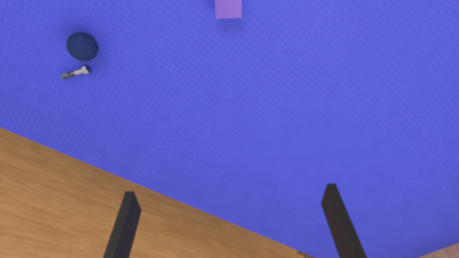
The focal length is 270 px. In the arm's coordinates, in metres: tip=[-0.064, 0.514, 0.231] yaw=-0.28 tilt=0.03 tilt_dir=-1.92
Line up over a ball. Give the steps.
Ball: pixel (82, 46)
Going straight down, the gripper lands at: (224, 4)
Error right in the image ≈ -0.199 m
Error up in the image ≈ -0.047 m
Image right, in the arm's axes = (cos(yaw), sin(yaw)) = (cos(-0.28), sin(-0.28)) = (0.961, -0.276)
Image up, in the arm's axes = (-sin(yaw), cos(yaw)) = (0.276, 0.961)
Move = error right × image right + error up × image up = -0.199 × (0.961, -0.276) + (-0.047) × (0.276, 0.961) = (-0.204, 0.010) m
Goal = tip + move = (-0.064, 0.514) + (-0.204, 0.010) = (-0.268, 0.524) m
Distance to move = √((-0.204)² + 0.010²) = 0.204 m
Lined up already (within 0.02 m)? 0.204 ≥ 0.02, so no
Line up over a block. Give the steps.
Block: pixel (228, 8)
Going straight down, the gripper lands at: (224, 4)
Error right in the image ≈ 0.006 m
Error up in the image ≈ -0.006 m
Image right, in the arm's axes = (cos(yaw), sin(yaw)) = (cos(-0.28), sin(-0.28)) = (0.961, -0.276)
Image up, in the arm's axes = (-sin(yaw), cos(yaw)) = (0.276, 0.961)
Move = error right × image right + error up × image up = 0.006 × (0.961, -0.276) + (-0.006) × (0.276, 0.961) = (0.004, -0.007) m
Goal = tip + move = (-0.064, 0.514) + (0.004, -0.007) = (-0.060, 0.507) m
Distance to move = √(0.004² + (-0.007)²) = 0.008 m
Lined up already (within 0.02 m)? 0.008 < 0.02, so yes
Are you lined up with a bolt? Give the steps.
Bolt: pixel (84, 69)
Going straight down, the gripper lands at: (224, 4)
Error right in the image ≈ -0.224 m
Error up in the image ≈ -0.094 m
Image right, in the arm's axes = (cos(yaw), sin(yaw)) = (cos(-0.28), sin(-0.28)) = (0.961, -0.276)
Image up, in the arm's axes = (-sin(yaw), cos(yaw)) = (0.276, 0.961)
Move = error right × image right + error up × image up = -0.224 × (0.961, -0.276) + (-0.094) × (0.276, 0.961) = (-0.241, -0.029) m
Goal = tip + move = (-0.064, 0.514) + (-0.241, -0.029) = (-0.305, 0.485) m
Distance to move = √((-0.241)² + (-0.029)²) = 0.243 m
Lined up (within 0.02 m)? 0.243 ≥ 0.02, so no
